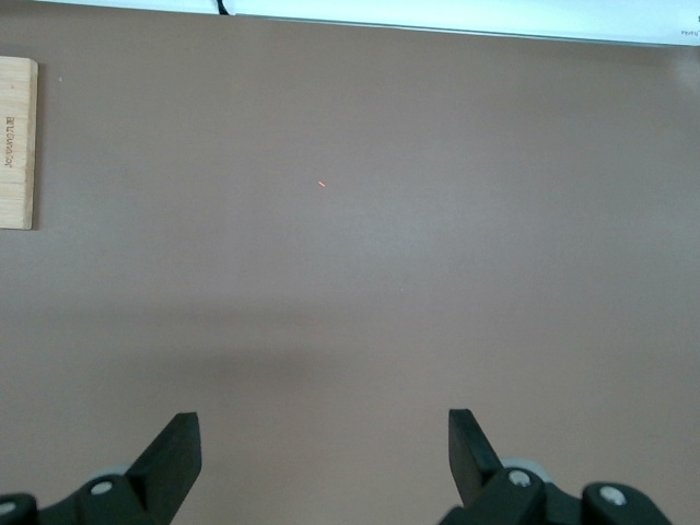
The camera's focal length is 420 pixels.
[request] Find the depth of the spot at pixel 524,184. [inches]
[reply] 25.1 inches.
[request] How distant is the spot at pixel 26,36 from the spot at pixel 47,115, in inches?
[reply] 4.5 inches.
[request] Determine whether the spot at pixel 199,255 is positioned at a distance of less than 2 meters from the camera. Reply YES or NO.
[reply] YES.
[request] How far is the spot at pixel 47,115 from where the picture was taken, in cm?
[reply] 60.2 centimeters.
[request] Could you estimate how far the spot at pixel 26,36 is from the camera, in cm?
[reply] 60.0 centimeters.
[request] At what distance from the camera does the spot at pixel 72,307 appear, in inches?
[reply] 23.9 inches.
